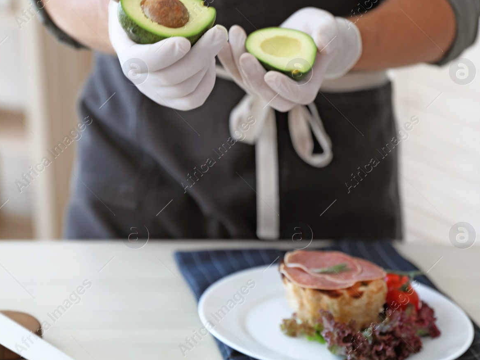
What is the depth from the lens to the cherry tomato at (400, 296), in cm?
75.7
